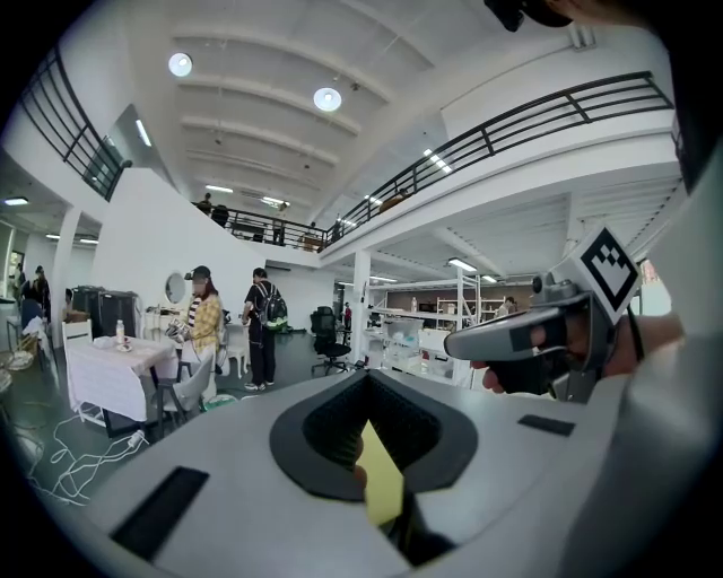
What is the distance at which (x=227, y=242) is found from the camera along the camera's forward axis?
2.80 meters

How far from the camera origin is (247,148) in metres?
4.35

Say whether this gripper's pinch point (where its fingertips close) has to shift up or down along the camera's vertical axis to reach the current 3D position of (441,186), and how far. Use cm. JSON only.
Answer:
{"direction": "up", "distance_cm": 129.8}

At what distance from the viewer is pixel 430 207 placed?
2.12 meters

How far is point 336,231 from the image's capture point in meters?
5.61

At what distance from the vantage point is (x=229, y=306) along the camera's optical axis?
272.1cm

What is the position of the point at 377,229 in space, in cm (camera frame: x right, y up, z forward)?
(25.1, 103.0, 307.6)

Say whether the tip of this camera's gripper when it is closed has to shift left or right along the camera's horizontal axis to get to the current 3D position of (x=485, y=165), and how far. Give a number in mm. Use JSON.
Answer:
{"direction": "right", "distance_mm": 1299}

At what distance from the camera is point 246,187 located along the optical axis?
6103 millimetres

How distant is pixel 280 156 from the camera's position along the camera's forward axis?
16.472 feet

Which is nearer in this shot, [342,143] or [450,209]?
[450,209]

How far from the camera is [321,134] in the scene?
437.1 cm

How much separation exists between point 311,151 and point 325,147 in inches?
21.24

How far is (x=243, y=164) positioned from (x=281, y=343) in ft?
21.71

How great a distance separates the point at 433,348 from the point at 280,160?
7.54 meters

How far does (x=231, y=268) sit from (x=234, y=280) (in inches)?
10.05

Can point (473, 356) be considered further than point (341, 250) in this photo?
No

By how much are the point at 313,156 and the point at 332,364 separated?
21.428 feet

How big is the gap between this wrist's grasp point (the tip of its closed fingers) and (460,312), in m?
1.97

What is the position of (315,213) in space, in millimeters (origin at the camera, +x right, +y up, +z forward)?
(-2187, 3211, 7206)

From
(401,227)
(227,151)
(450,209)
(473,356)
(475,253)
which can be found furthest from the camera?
(227,151)

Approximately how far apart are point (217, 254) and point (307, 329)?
4.40 m

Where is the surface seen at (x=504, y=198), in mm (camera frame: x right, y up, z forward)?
(1436, 894, 1346)

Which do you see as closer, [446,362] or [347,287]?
[446,362]

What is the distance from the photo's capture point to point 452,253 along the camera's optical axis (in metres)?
3.99

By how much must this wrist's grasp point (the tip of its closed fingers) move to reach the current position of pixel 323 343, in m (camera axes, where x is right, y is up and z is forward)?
(-0.715, -0.972, 2.726)

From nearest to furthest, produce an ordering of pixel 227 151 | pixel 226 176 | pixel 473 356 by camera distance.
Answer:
pixel 473 356 < pixel 227 151 < pixel 226 176
